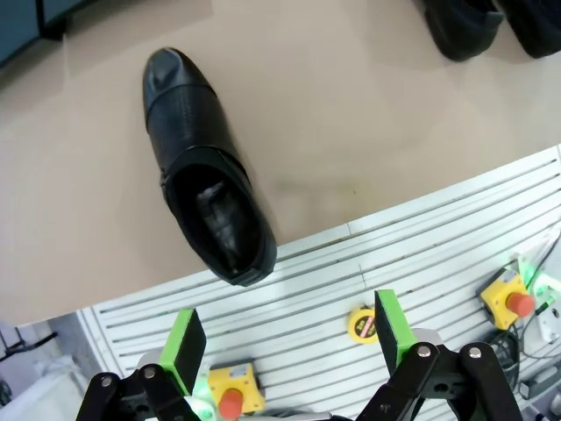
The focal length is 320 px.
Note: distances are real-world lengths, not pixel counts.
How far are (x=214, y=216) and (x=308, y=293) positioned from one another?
27.1 cm

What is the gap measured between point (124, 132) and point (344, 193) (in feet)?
0.89

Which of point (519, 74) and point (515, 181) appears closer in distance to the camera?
point (519, 74)

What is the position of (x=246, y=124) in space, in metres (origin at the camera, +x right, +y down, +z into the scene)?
(-0.038, -0.101, 0.343)

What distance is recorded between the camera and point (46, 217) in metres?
0.35

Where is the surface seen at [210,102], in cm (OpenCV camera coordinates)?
(-7.1, -11.4, 30.1)

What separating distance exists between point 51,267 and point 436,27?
595 mm

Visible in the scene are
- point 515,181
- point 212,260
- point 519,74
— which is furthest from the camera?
point 515,181

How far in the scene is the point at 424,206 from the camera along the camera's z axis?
482mm

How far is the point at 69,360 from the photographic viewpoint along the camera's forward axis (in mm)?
1330

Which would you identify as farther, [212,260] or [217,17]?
[217,17]

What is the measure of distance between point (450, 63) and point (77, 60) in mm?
496

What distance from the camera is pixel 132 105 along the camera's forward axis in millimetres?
343

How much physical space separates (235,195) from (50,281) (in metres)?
0.32

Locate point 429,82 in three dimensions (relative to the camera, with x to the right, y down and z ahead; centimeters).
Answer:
(18.1, -16.3, 33.6)

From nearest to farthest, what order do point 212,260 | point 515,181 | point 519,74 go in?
point 212,260 < point 519,74 < point 515,181

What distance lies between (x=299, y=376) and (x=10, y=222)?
53.8 cm

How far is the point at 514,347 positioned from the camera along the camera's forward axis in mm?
468

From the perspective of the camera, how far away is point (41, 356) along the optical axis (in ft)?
4.42

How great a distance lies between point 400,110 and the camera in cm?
33.9

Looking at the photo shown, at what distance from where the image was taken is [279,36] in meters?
0.34

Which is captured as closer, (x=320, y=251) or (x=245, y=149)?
(x=245, y=149)

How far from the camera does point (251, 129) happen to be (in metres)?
0.34
